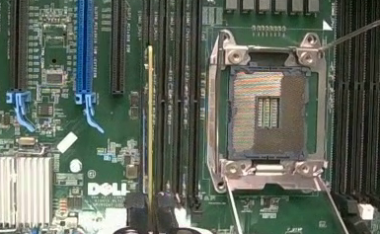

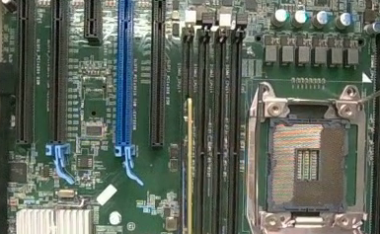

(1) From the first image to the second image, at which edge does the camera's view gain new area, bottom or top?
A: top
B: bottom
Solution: A
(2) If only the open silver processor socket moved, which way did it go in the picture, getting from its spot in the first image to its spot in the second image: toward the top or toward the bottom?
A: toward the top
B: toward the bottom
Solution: B
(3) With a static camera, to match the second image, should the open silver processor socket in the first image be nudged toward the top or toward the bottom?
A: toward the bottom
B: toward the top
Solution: A
